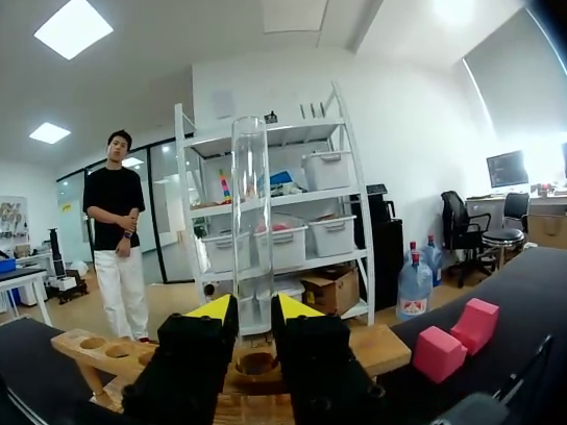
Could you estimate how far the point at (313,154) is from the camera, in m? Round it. 1.3 metres
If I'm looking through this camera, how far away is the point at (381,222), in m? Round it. 1.6 metres
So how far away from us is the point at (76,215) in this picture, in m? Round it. 3.0 metres
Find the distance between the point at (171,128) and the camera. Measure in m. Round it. 2.9 metres
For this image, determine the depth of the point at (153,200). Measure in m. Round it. 3.0 metres
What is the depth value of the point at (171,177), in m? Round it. 3.0 metres
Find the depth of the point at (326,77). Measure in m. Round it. 1.8 metres
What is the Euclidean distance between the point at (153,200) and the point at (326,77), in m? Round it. 3.0 metres
